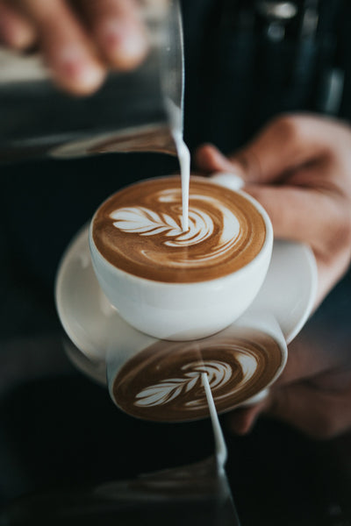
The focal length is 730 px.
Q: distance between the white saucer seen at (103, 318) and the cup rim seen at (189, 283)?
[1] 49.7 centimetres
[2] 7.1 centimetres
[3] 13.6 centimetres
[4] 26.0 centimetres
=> [2]
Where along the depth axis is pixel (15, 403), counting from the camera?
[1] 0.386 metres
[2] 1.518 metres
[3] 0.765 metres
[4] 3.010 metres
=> [1]
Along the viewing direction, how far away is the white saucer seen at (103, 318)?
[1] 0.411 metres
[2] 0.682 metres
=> [1]
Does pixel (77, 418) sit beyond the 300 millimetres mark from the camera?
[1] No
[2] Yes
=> [2]
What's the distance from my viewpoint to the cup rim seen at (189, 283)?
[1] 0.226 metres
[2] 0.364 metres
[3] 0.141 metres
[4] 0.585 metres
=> [2]
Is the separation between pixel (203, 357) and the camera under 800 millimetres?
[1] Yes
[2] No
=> [1]
